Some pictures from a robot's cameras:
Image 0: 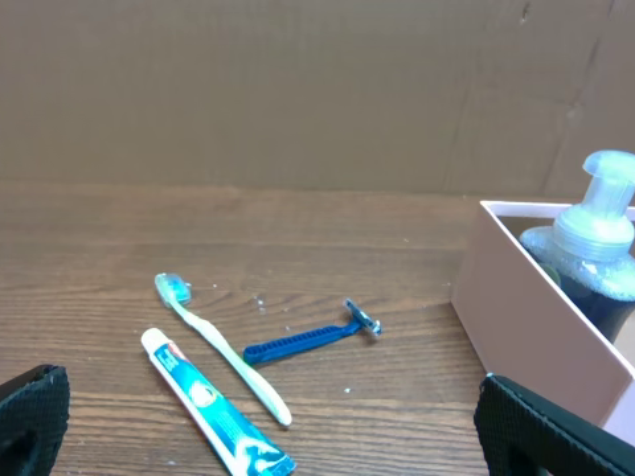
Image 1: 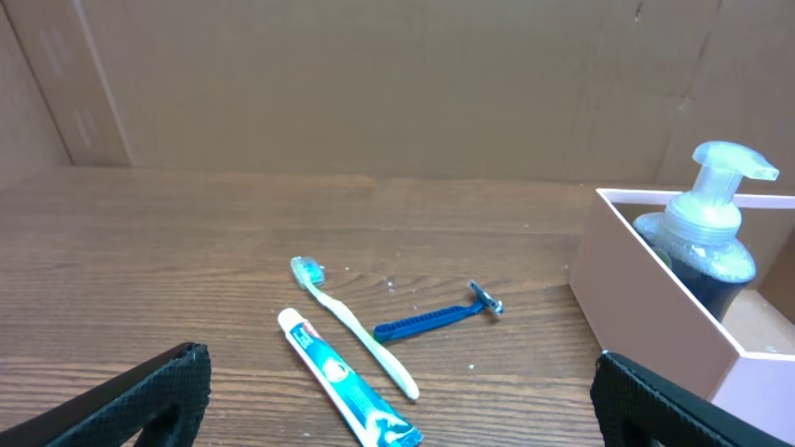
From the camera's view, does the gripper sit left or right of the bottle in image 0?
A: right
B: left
B
